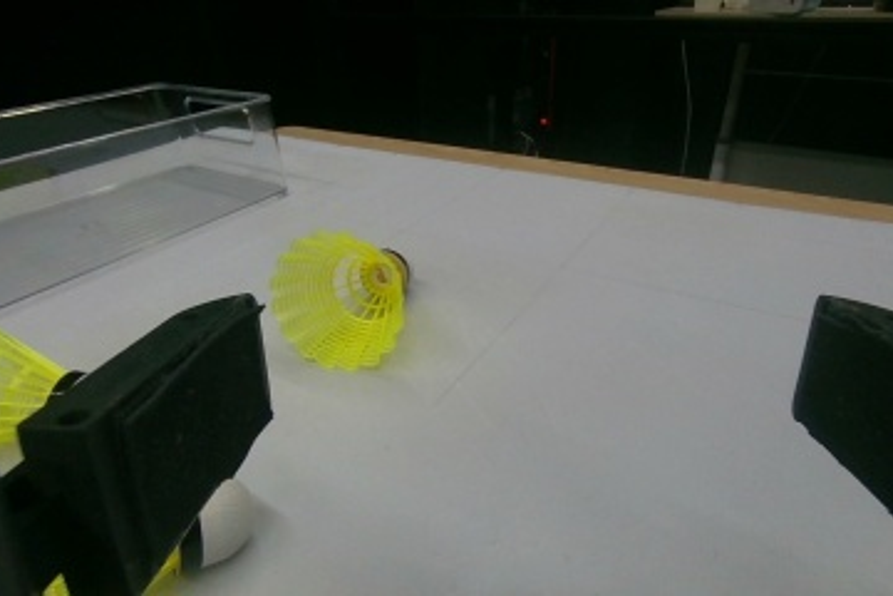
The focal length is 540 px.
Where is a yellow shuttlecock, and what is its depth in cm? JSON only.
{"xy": [341, 279], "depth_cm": 25.3}
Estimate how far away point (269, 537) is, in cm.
17.4
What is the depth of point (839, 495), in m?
0.18
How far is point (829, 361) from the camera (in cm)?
8.0
